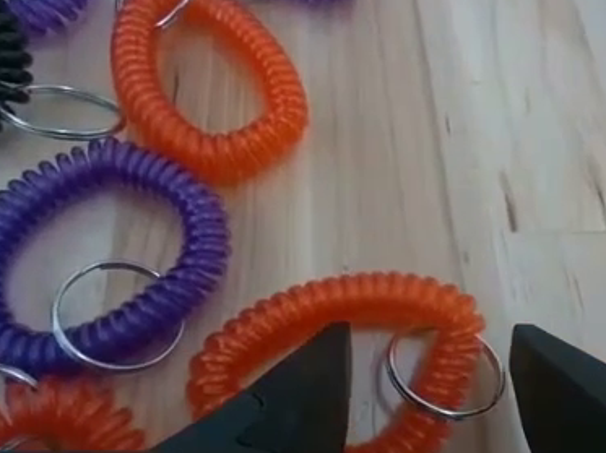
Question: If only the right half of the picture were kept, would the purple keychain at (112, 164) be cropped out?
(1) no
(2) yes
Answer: (2) yes

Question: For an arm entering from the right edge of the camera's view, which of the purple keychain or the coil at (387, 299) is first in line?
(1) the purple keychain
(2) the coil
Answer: (2) the coil

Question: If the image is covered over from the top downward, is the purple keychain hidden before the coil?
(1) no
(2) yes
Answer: (2) yes

